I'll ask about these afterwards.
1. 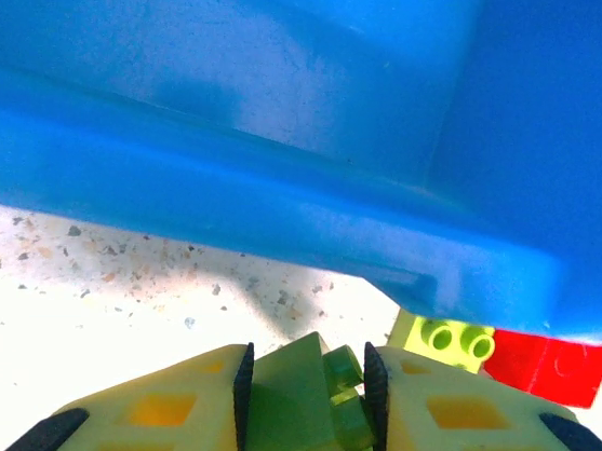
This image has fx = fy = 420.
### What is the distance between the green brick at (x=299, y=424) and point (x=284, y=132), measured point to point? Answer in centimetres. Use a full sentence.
The distance from the green brick at (x=299, y=424) to point (x=284, y=132) is 7.1 cm.

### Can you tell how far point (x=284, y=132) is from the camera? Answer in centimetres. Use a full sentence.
The distance from the camera to point (x=284, y=132) is 11.3 cm.

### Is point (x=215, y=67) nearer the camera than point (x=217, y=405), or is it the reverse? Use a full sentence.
Measured from the camera, the closer of point (x=215, y=67) and point (x=217, y=405) is point (x=217, y=405).

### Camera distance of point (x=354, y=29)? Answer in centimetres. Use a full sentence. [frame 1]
The depth at point (x=354, y=29) is 11.0 cm.

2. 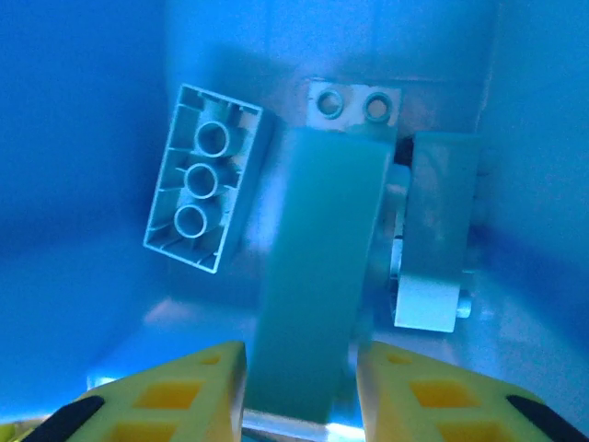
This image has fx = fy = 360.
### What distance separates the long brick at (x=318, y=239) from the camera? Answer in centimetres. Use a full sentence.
From where the picture was taken, the long brick at (x=318, y=239) is about 8.1 cm away.

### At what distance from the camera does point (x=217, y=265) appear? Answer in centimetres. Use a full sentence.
The estimated depth of point (x=217, y=265) from the camera is 13.8 cm.

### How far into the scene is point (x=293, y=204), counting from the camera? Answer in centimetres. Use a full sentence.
The distance from the camera to point (x=293, y=204) is 8.1 cm.

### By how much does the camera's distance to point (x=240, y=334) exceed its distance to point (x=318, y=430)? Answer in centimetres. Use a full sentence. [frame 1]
Depth-wise, point (x=240, y=334) exceeds point (x=318, y=430) by 4.9 cm.

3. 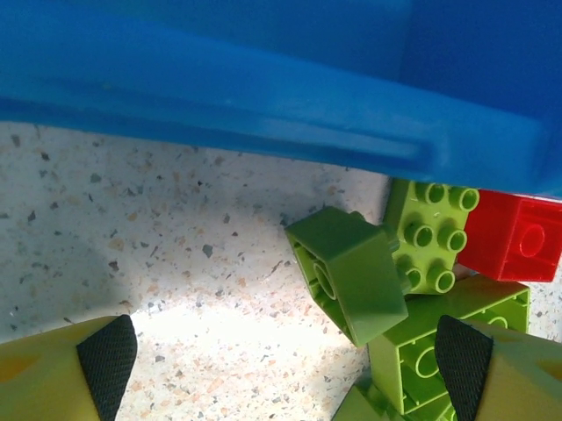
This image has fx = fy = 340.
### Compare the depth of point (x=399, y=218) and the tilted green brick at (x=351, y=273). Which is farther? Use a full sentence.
Ranking point (x=399, y=218) and the tilted green brick at (x=351, y=273) by depth, the farther comes out as point (x=399, y=218).

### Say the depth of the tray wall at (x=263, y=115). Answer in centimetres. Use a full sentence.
The camera sees the tray wall at (x=263, y=115) at a depth of 5.1 cm.

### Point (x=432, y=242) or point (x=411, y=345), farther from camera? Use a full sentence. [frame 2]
Of point (x=432, y=242) and point (x=411, y=345), the more distant from the viewpoint is point (x=411, y=345).

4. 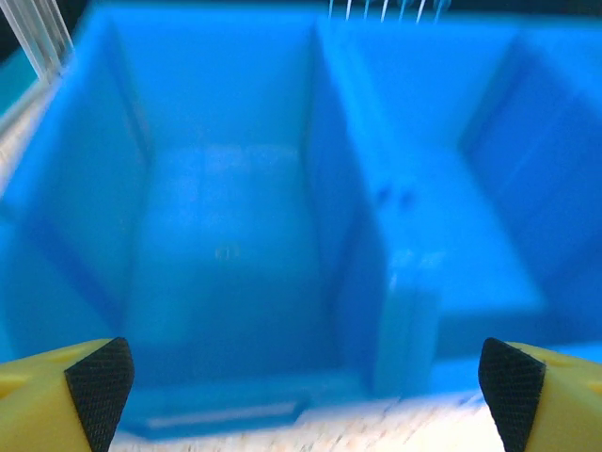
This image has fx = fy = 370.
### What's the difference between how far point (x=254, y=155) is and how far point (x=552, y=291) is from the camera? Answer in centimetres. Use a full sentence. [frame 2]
The extra depth of point (x=254, y=155) over point (x=552, y=291) is 5.9 cm.

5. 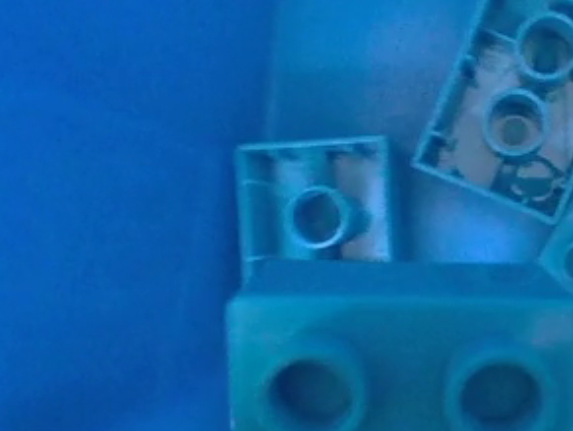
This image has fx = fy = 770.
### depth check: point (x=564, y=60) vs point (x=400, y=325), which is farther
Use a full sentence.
Comparing point (x=564, y=60) with point (x=400, y=325), the object at greater depth is point (x=564, y=60).

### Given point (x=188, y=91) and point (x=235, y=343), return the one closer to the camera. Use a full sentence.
Looking at point (x=188, y=91) and point (x=235, y=343), the camera sits closer to point (x=235, y=343).

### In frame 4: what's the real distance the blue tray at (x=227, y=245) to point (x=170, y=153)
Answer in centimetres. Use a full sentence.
Measured point to point, the blue tray at (x=227, y=245) and point (x=170, y=153) are 10.6 cm apart.

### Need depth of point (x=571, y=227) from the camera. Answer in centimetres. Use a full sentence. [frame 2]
From the lens, point (x=571, y=227) is about 7.4 cm away.

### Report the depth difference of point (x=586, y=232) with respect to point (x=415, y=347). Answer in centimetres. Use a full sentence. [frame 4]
Seen from the camera, point (x=586, y=232) lies further off than point (x=415, y=347) by about 7.8 cm.

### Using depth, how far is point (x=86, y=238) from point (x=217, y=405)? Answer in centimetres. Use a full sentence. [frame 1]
Measured point to point, point (x=86, y=238) and point (x=217, y=405) are 6.3 cm apart.

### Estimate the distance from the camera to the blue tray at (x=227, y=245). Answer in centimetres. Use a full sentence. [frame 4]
The range from the camera to the blue tray at (x=227, y=245) is 25.7 cm.

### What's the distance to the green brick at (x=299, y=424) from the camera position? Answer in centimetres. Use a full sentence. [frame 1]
Seen from the camera, the green brick at (x=299, y=424) lies at a depth of 7.8 cm.

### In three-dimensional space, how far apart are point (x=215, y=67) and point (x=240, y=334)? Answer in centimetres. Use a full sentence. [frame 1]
The distance from point (x=215, y=67) to point (x=240, y=334) is 7.4 cm.

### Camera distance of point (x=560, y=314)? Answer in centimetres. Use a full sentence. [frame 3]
The picture puts point (x=560, y=314) at a depth of 18.3 cm.

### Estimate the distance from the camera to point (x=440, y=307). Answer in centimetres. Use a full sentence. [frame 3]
Along the camera's viewing axis, point (x=440, y=307) is 13.0 cm out.

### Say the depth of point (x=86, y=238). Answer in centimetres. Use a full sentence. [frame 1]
From the lens, point (x=86, y=238) is about 10.5 cm away.

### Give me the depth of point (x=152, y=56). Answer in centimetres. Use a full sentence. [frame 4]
The depth at point (x=152, y=56) is 25.3 cm.

